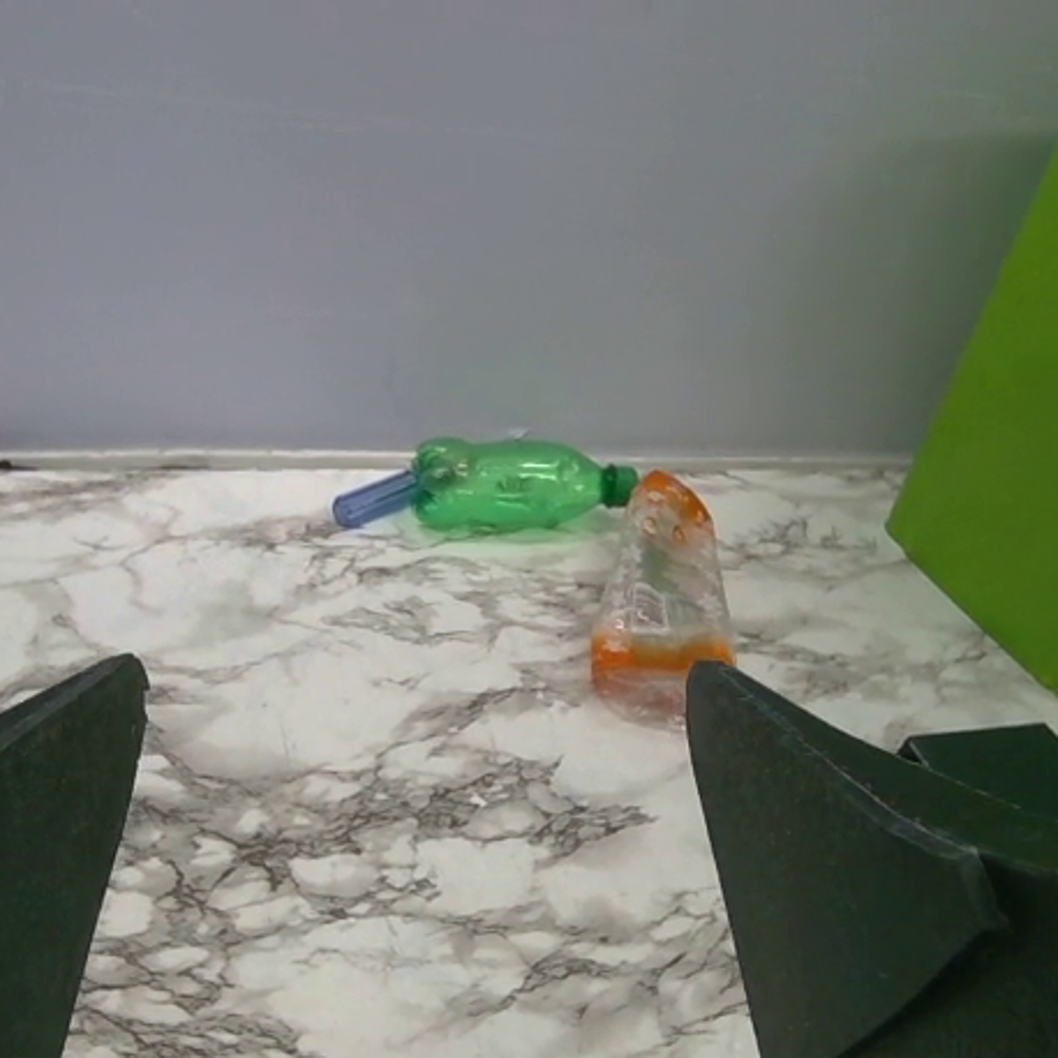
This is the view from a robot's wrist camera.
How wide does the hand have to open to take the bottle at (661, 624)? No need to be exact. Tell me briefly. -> Edge to edge, the bottle at (661, 624) spans 8 centimeters.
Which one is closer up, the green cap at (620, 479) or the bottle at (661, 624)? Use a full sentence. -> Between the bottle at (661, 624) and the green cap at (620, 479), the nearer to the camera turns out to be the bottle.
